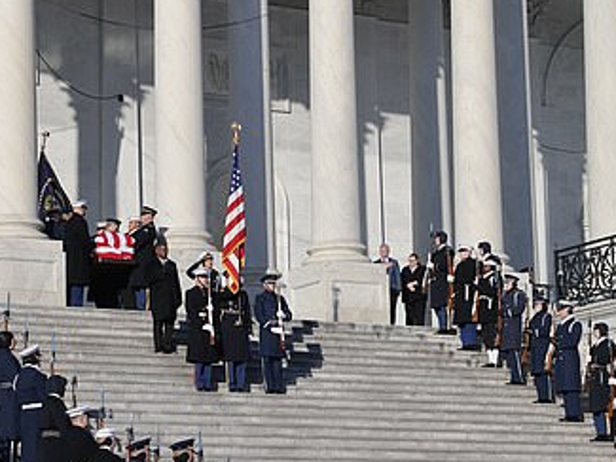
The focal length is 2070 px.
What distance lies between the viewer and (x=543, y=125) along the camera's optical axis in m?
44.1

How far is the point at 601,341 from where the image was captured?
27.7 metres

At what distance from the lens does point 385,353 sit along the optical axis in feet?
93.0

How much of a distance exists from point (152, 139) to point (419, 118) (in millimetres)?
5110

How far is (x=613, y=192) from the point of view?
35.3 metres

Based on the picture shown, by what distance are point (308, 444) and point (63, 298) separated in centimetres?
600

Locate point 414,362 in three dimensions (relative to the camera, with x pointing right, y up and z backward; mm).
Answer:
(1439, -1786, -28125)

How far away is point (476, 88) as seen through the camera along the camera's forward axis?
109ft

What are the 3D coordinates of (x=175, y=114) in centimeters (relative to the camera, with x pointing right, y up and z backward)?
(-196, 172, -3063)

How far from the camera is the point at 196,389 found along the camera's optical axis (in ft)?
82.7

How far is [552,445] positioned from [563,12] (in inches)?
798

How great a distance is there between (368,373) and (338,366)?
0.42 meters

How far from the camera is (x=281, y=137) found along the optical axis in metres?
39.9

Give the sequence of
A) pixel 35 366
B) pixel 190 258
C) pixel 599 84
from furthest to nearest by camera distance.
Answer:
pixel 599 84 → pixel 190 258 → pixel 35 366

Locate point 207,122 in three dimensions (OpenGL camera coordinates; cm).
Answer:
(-189, 205, -3905)

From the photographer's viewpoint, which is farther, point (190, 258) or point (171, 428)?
point (190, 258)

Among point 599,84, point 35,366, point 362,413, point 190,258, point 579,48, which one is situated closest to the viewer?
point 35,366

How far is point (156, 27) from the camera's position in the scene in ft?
102

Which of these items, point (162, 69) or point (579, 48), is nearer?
point (162, 69)

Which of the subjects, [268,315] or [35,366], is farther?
[268,315]

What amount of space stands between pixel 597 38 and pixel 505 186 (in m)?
2.98

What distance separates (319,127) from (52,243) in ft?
17.3

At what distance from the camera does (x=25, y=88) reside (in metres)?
29.1
